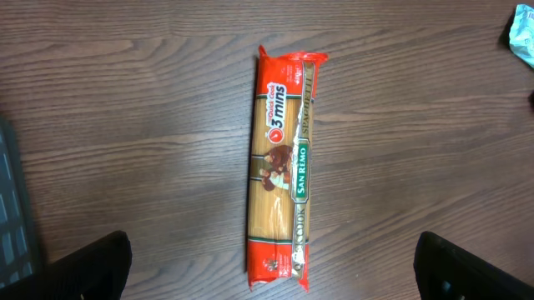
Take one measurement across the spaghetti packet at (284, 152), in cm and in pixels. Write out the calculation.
Actual span ≈ 28.4 cm
Edge pixels: (274, 279), (293, 53)
Span in the image = sqrt((293 - 274)^2 + (279 - 53)^2) = 227 px
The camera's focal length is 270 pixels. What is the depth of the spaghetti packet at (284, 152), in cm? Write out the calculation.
Distance = focal length * actual span / span in the image = 270 * 28.4 / 227 = 33.8 cm
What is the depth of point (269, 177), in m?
0.336
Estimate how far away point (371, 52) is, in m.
0.410
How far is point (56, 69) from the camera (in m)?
0.310
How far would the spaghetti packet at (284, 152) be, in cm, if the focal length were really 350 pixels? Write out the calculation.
Distance = focal length * actual span / span in the image = 350 * 28.4 / 227 = 43.8 cm
